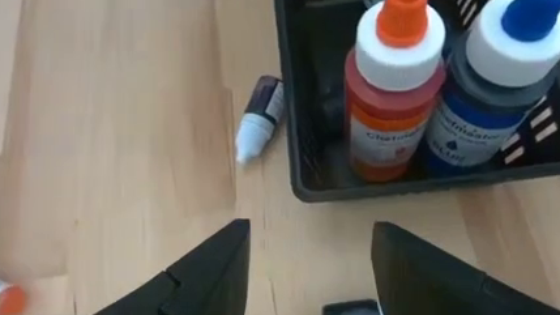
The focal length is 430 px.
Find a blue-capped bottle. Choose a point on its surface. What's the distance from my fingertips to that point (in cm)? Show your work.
Where the fingertips would meet: at (320, 235), depth ≈ 10.9 cm
Blue-capped bottle: at (505, 58), depth ≈ 12.9 cm
Ahead = object depth - fingertip depth = 12.9 - 10.9 = 2.0 cm
Right of the fingertips ≈ 5.9 cm
Down from the fingertips ≈ -5.1 cm
Total distance = √(ahead² + right² + down²) = √(2.0² + 5.9² + (-5.1)²) = 8.1 cm
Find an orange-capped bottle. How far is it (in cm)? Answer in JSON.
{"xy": [394, 71], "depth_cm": 13.3}
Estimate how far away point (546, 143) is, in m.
0.18
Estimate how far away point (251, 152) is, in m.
0.22
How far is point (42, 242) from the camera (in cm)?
23.1
